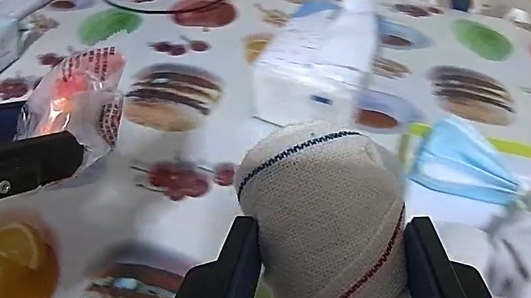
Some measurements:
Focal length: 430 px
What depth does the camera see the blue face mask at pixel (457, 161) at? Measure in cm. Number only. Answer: 30.9
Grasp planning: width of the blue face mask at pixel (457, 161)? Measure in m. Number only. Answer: 0.048
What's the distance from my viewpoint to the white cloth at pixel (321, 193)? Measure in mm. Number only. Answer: 111
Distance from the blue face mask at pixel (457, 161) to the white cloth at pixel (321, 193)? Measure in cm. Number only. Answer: 22.1
